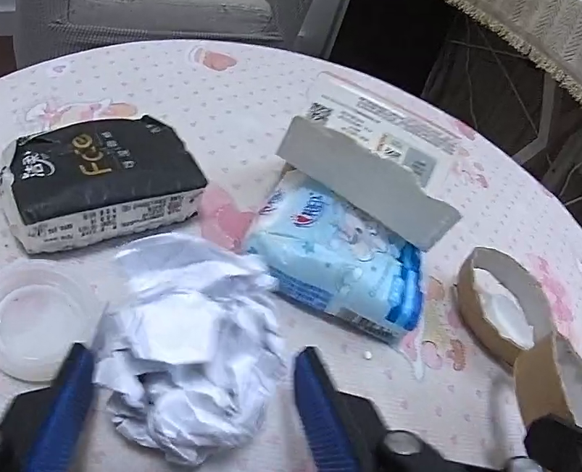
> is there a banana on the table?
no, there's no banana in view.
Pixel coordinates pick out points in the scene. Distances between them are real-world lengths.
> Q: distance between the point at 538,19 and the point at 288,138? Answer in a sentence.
I get 91.6cm.
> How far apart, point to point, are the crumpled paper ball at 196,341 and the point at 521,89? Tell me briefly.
Close to 151.0cm.
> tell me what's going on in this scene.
a round table with a pale, pink-patterned cover has several things scattered on it, including a crumpled ball of white paper, a black package, a blue package and a clear round lid or dish. a piece of grey-white cardboard leans over the blue package, and there are brown cardboard pieces on the right. the gripper's blue and black fingers show at the bottom, around the paper.
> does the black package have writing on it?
yes, there's gold and white writing on it.
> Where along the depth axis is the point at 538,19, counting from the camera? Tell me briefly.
Estimated at 76.9cm.
